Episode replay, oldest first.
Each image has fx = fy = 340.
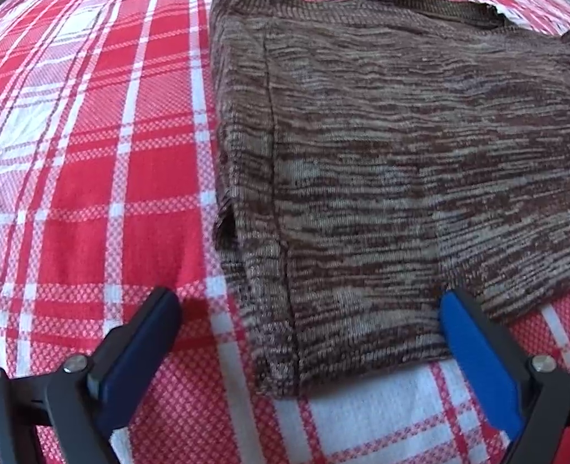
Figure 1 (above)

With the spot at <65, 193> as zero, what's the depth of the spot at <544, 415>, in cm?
Approx. -9.1 cm.

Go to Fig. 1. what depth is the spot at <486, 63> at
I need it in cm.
Approx. 17.1 cm.

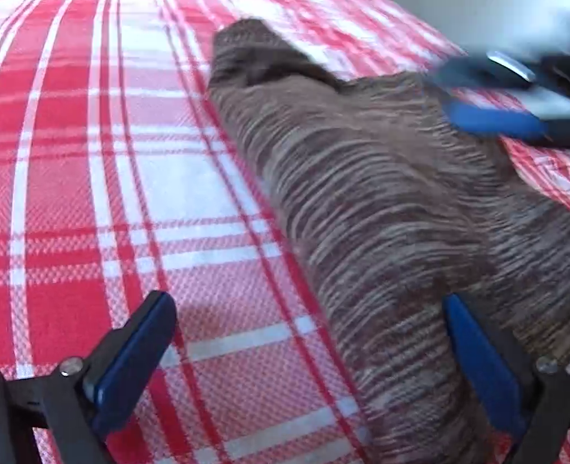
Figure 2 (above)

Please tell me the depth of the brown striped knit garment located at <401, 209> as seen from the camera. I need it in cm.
Approx. 12.8 cm.

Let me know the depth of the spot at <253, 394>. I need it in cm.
Approx. 11.0 cm.

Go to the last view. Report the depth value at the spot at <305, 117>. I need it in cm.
Approx. 16.4 cm.

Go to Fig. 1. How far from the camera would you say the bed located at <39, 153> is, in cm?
Approx. 15.3 cm.

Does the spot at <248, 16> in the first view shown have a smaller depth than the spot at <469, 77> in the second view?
No.

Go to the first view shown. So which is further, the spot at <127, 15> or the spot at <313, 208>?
The spot at <127, 15>.

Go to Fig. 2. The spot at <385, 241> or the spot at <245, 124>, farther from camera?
The spot at <245, 124>.

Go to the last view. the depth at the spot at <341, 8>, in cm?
Approx. 53.2 cm.

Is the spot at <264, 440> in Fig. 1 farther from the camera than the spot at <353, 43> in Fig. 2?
No.

